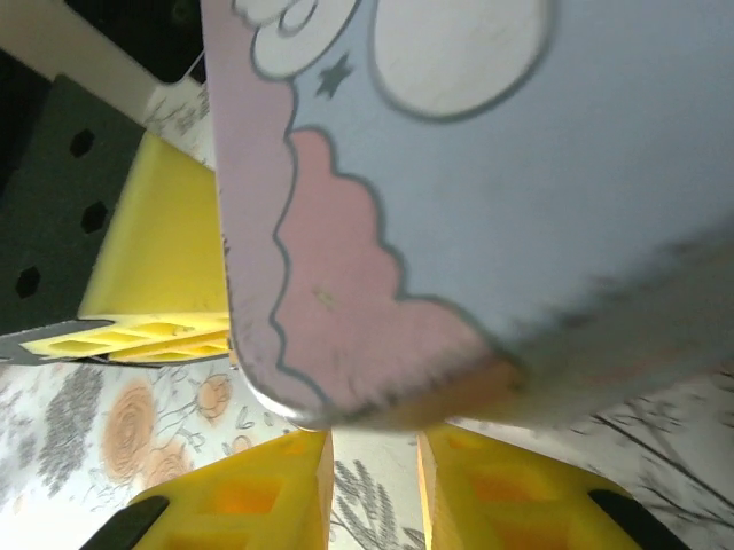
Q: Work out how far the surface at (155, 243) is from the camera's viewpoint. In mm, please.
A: Depth: 76 mm.
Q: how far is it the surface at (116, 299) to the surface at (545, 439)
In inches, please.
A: It comes to 3.5 in.
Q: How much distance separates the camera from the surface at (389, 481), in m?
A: About 0.114 m from the camera.
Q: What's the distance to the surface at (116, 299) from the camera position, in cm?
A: It's roughly 7.2 cm from the lens.
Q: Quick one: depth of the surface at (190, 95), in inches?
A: 10.3 in or so.
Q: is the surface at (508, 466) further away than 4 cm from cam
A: yep
